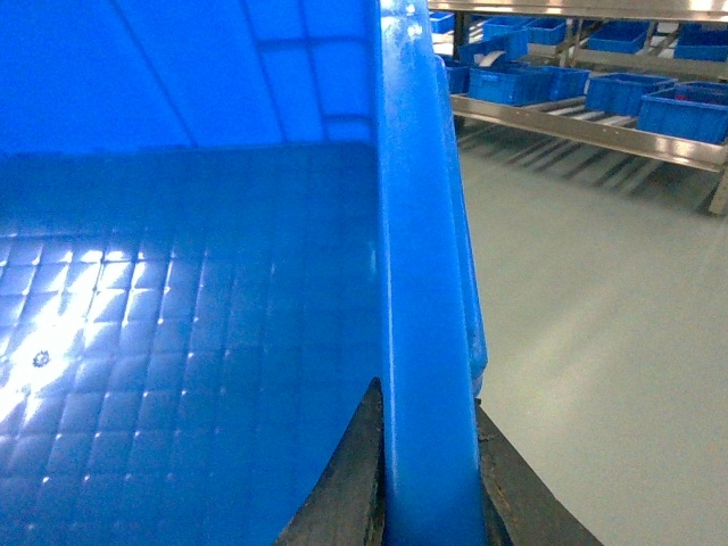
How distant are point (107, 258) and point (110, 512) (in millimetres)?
147

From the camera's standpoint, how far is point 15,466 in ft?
0.755

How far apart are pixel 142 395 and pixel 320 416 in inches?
3.84

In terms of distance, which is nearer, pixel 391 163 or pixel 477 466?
pixel 477 466

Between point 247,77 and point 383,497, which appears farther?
point 247,77

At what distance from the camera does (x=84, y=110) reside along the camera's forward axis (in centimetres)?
29.2

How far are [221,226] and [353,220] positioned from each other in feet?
0.274

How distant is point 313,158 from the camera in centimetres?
30.1

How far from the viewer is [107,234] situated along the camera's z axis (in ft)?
0.957

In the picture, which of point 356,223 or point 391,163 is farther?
point 356,223

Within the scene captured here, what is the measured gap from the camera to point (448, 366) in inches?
3.20

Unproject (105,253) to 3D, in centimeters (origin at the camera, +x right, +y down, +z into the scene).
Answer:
(-16.9, -1.8, 28.6)

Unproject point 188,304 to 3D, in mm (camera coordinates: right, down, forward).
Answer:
(-107, 13, 264)

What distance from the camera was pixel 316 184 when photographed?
291 mm

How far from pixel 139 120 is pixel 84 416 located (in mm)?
187

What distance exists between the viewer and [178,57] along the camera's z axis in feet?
0.825

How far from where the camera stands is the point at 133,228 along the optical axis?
292 mm
